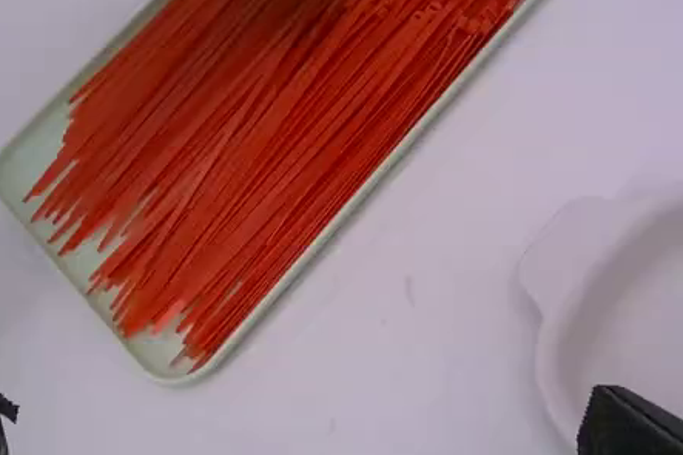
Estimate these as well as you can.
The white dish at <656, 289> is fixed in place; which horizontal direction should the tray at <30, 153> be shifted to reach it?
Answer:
right
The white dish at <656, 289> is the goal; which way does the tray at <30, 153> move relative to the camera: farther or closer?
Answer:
closer
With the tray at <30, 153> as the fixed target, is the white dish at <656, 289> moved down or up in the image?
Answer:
up
